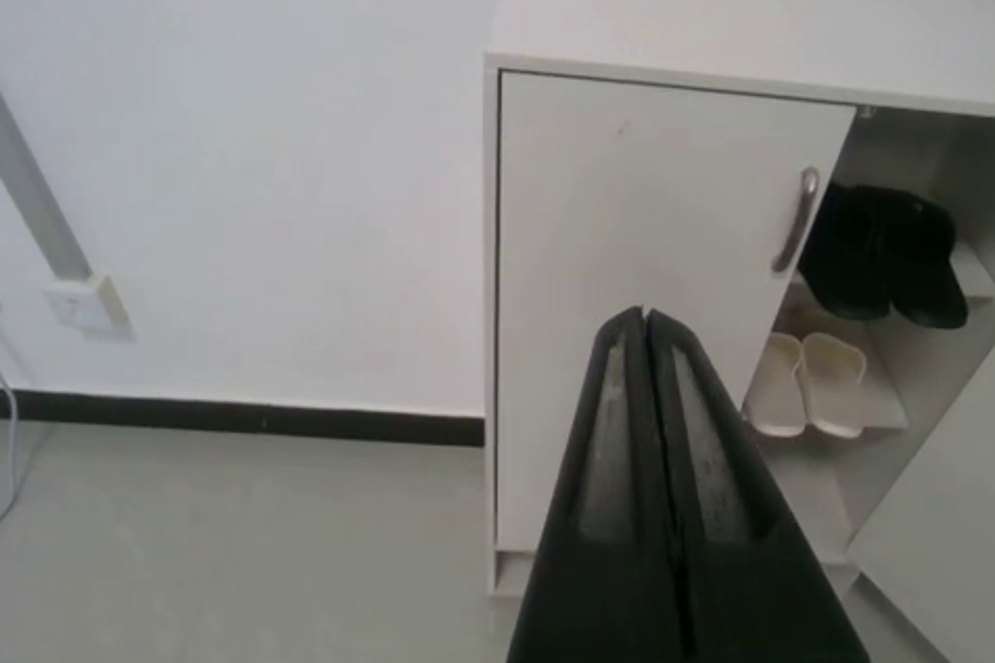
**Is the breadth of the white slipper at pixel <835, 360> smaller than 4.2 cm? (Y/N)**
N.

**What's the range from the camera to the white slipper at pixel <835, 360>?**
Approx. 90.5 cm.

